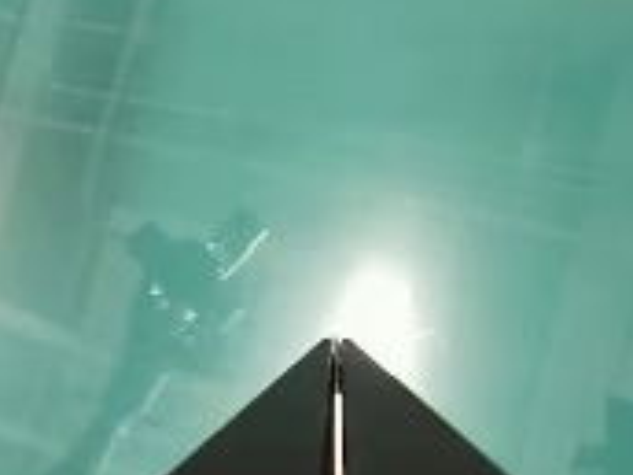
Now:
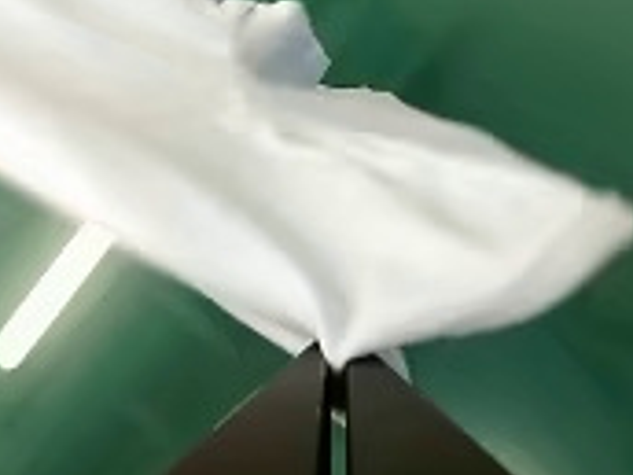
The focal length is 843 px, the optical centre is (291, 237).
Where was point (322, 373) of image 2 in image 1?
on the gripper
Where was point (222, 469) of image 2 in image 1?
on the gripper
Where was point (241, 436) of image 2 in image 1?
on the gripper
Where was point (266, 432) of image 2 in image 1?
on the gripper
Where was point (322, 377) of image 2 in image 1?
on the gripper
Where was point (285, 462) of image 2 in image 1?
on the gripper
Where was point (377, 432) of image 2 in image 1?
on the gripper
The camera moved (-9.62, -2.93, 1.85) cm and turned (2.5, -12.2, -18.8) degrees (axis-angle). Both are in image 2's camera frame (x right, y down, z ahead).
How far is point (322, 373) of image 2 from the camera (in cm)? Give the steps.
Match in image 1: it moves with the camera, so can't triangulate
Estimated depth ≈ 14.7 cm
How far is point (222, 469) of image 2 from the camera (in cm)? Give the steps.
Match in image 1: it moves with the camera, so can't triangulate
Estimated depth ≈ 11.1 cm
